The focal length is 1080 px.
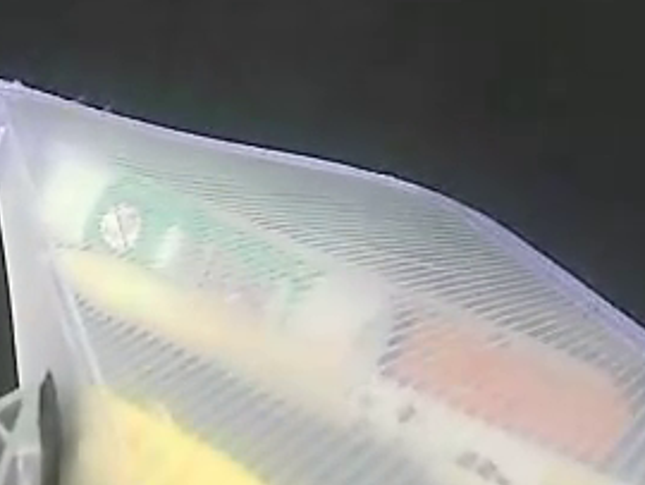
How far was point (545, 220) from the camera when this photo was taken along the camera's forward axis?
0.29 metres

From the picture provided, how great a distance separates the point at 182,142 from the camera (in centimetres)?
25.2

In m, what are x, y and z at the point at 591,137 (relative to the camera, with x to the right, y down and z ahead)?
(0.068, -0.027, 0.291)

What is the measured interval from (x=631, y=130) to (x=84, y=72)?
0.14m

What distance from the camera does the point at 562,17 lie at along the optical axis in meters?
0.29

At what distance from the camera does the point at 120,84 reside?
0.25 metres

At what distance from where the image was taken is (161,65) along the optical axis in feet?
0.83

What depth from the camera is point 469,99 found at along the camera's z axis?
0.28 metres

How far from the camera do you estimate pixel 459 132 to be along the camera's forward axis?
27.9 centimetres

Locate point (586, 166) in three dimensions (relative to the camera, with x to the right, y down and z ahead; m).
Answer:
(0.067, -0.019, 0.291)

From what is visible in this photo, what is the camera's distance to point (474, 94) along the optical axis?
0.28m

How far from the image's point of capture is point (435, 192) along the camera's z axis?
10.93 inches

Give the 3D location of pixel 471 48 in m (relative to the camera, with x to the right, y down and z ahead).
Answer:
(0.037, -0.048, 0.279)
